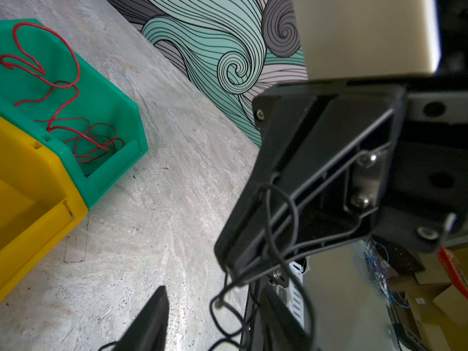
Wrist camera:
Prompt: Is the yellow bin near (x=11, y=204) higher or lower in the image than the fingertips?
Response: higher

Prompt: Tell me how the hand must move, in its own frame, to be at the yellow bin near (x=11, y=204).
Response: left by 198 millimetres, down by 20 millimetres and forward by 105 millimetres

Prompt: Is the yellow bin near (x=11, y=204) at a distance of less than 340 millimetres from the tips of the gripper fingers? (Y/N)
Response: Y

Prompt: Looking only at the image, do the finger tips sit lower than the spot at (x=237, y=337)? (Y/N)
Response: N

